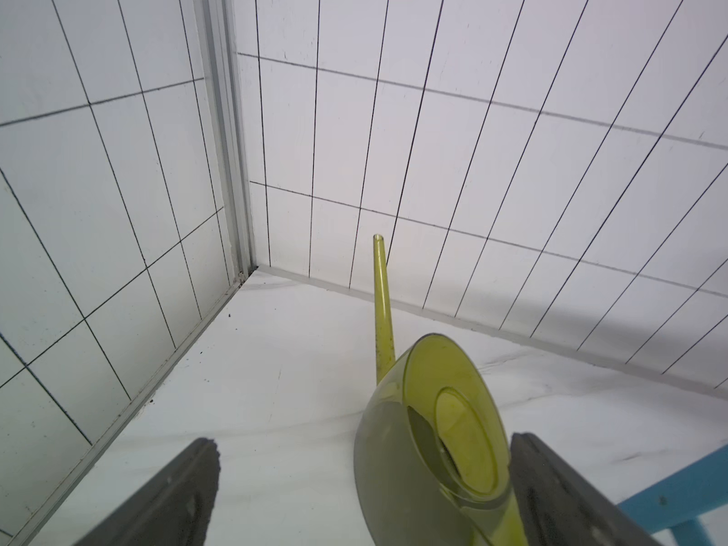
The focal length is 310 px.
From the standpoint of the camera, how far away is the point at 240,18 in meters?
0.359

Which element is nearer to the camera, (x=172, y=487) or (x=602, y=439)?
(x=172, y=487)

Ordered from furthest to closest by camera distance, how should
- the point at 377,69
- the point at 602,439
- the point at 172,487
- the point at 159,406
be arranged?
the point at 602,439, the point at 377,69, the point at 159,406, the point at 172,487

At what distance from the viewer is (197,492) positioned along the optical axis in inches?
3.16

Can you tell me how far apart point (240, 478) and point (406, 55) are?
0.455 m

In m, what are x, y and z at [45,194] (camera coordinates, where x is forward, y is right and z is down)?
(0.234, -0.261, -0.060)

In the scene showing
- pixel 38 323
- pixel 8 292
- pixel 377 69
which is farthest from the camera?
pixel 377 69

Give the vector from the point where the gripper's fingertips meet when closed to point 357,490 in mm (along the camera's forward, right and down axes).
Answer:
(203, -1, 147)

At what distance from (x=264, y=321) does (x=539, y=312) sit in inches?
16.79

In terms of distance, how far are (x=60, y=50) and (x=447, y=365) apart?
14.89 inches

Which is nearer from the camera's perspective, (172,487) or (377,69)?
(172,487)

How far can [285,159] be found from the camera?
434 mm

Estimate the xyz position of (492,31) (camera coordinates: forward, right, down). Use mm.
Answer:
(329, 133, -238)

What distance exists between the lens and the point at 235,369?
1.234ft

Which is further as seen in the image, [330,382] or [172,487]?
[330,382]

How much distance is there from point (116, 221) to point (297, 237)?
0.251 metres

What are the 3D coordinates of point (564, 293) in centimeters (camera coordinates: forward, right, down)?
(47.6, 29.7, 2.9)

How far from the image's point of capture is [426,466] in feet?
0.660

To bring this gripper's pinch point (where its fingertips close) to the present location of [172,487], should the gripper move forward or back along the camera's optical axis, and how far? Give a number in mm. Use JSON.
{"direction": "back", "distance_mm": 26}

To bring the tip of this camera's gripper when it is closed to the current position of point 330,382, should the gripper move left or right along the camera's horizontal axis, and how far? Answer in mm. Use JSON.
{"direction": "left", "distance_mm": 37}

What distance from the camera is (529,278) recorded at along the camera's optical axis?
0.470 metres

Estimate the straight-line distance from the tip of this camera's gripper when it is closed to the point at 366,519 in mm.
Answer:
245

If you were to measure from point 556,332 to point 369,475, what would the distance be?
0.403 meters

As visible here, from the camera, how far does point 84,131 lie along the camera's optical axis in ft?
0.833

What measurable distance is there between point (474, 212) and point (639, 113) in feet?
0.611

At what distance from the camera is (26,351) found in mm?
246

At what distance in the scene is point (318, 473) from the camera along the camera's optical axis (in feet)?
1.003
